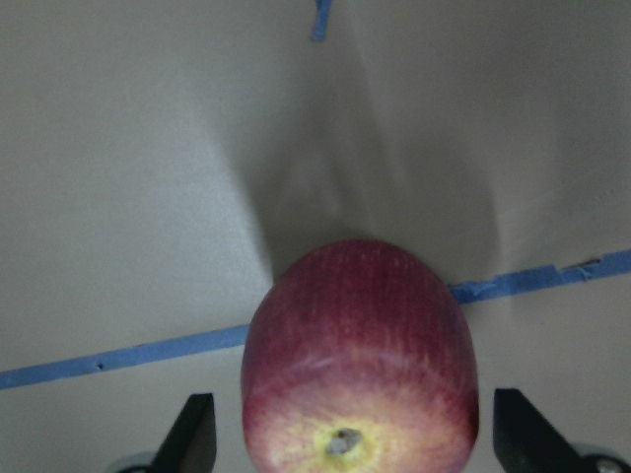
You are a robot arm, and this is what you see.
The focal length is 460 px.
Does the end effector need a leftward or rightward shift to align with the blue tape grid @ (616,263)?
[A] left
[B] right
[B] right
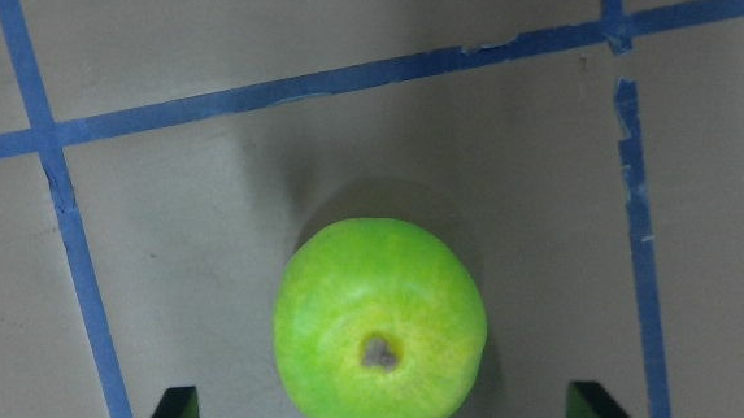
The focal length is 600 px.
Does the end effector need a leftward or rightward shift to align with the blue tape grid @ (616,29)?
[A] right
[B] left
[A] right
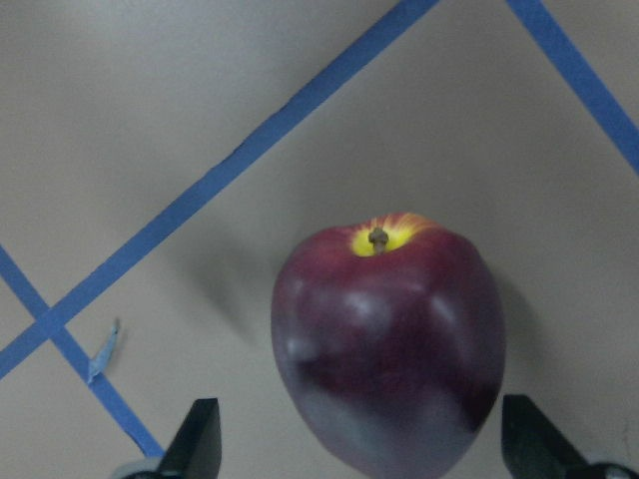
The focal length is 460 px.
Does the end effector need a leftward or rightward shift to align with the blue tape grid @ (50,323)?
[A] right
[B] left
[B] left
